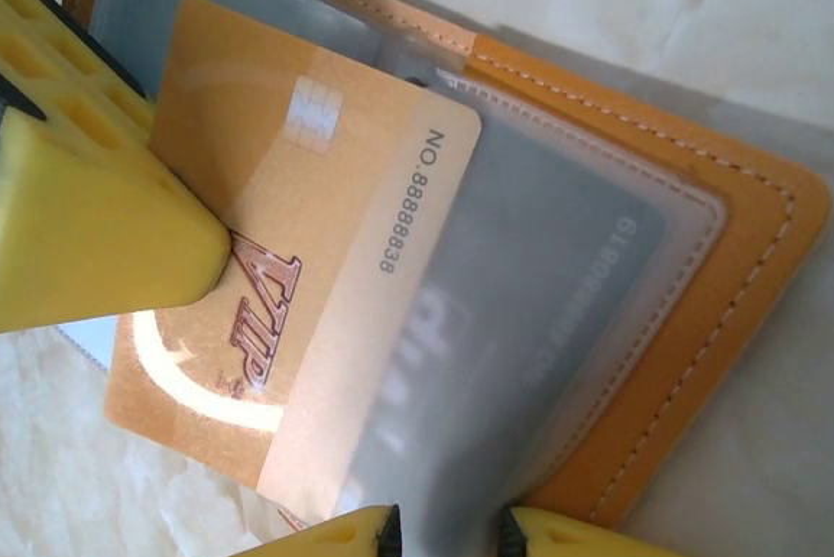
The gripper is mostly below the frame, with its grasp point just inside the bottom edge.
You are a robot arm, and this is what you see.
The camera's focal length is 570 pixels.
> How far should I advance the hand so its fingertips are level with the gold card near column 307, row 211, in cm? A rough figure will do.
The gold card near column 307, row 211 is 3 centimetres ahead.
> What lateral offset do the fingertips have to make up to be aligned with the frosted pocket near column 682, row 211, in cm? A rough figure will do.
Something like 3 centimetres right.
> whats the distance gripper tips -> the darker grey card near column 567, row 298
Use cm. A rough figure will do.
Estimated at 4 centimetres.
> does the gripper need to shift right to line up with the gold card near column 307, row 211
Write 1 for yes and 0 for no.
0
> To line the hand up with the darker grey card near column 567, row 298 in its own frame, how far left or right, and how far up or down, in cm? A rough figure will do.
Go 2 centimetres right and 4 centimetres up.
